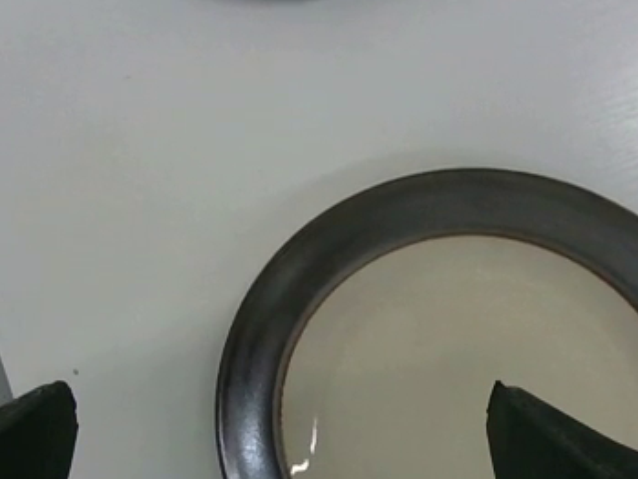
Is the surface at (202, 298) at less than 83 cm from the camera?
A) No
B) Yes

B)

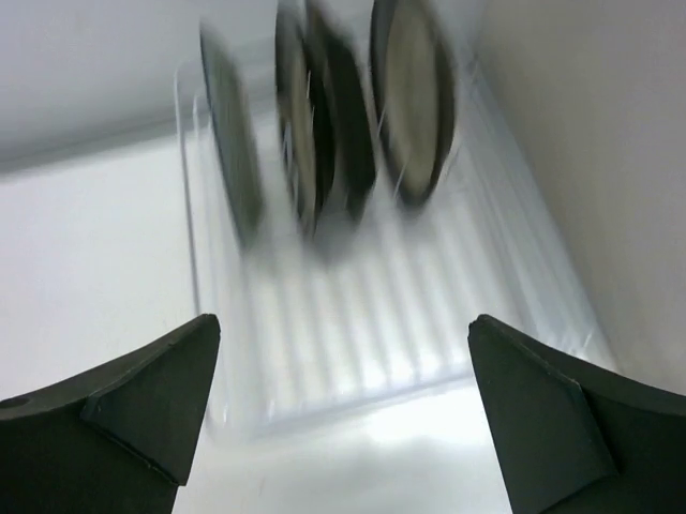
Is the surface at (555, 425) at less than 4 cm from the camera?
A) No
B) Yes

A)

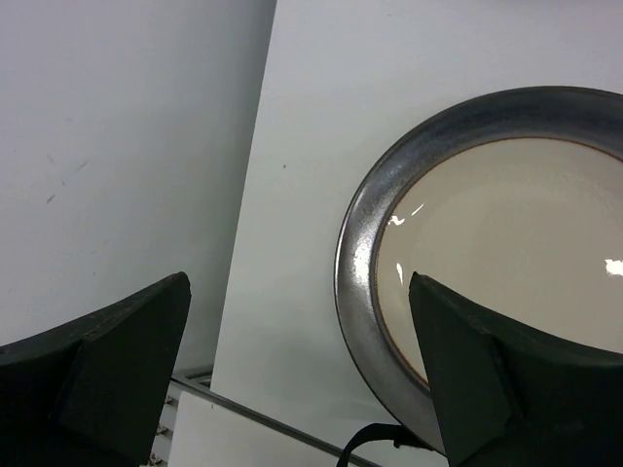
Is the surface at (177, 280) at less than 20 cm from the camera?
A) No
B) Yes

B)

